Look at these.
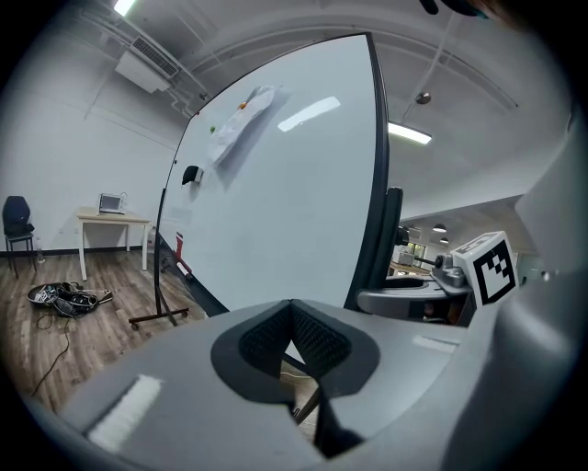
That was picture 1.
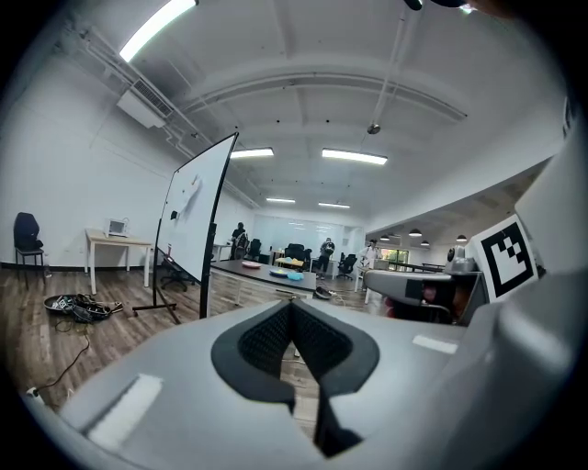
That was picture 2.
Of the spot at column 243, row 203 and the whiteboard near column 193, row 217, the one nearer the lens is the whiteboard near column 193, row 217.
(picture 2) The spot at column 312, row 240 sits 5.81 m from the camera.
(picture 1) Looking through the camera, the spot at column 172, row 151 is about 2.05 m away.
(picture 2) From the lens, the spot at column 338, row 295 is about 3.16 m away.
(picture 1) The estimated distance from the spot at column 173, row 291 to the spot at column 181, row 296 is 0.14 m.
